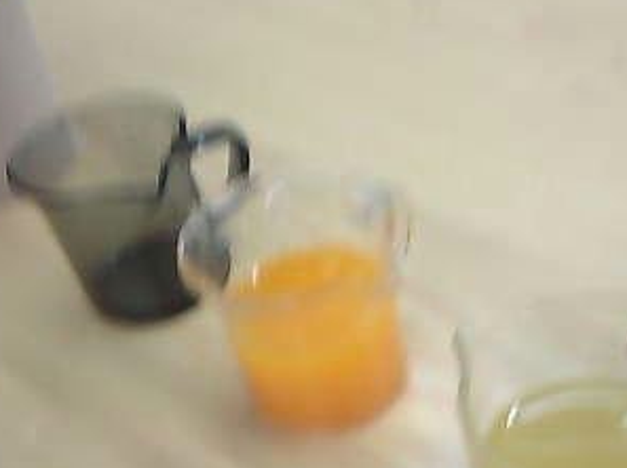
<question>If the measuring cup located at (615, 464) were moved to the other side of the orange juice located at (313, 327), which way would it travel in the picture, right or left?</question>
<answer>left</answer>
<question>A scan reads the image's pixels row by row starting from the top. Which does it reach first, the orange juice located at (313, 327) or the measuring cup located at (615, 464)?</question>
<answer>the orange juice</answer>
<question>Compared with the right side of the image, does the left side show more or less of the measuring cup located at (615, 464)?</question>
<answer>less</answer>
